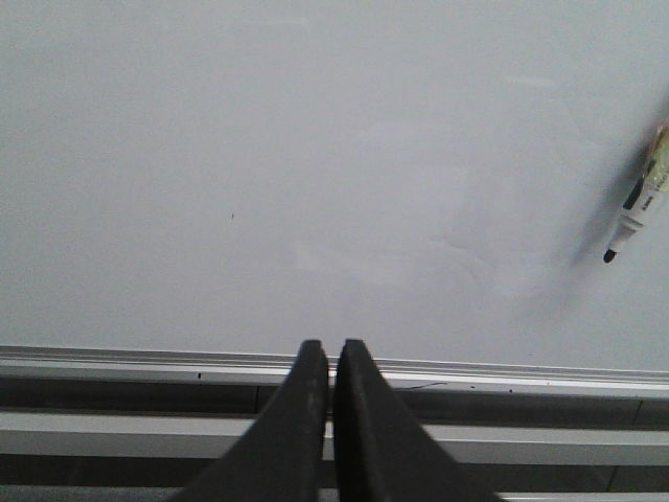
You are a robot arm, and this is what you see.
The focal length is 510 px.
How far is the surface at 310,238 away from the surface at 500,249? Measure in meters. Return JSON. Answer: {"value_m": 0.108}
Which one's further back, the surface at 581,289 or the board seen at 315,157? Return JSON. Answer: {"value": "surface at 581,289"}
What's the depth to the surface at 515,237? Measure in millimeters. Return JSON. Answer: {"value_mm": 293}
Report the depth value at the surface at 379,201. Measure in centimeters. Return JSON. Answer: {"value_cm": 27.8}
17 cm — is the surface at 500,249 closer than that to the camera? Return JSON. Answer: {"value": false}
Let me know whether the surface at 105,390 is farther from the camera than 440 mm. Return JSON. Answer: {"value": false}
